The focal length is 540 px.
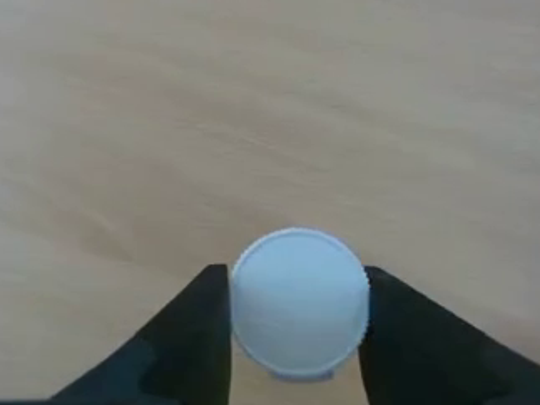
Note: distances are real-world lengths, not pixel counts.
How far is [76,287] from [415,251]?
105 mm

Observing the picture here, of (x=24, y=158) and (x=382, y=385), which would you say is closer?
(x=382, y=385)

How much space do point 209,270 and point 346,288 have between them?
27mm

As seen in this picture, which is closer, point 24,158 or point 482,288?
point 482,288

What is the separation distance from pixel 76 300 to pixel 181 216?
42 mm

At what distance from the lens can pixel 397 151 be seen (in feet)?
0.545

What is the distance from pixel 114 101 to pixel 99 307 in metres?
0.067

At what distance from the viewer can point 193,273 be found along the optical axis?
0.165m

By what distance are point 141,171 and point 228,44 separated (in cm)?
5.1

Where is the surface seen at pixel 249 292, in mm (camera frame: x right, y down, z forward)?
(-4, 15, 94)

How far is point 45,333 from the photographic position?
0.166m

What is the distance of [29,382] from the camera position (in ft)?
0.539

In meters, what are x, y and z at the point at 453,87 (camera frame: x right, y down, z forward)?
(0.056, -0.035, 0.168)

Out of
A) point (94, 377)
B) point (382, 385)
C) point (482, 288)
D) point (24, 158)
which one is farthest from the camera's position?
point (24, 158)

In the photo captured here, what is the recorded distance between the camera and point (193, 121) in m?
0.175

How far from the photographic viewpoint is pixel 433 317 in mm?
82

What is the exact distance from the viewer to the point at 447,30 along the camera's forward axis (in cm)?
17.2

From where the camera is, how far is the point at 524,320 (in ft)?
0.504

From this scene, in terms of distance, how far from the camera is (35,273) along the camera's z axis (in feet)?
0.558

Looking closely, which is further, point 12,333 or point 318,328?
point 12,333

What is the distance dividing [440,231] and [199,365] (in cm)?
11.0

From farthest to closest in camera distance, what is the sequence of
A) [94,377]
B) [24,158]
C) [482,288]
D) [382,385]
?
[24,158] > [482,288] > [382,385] > [94,377]

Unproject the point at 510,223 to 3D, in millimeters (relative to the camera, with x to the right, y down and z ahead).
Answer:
(69, 6, 159)
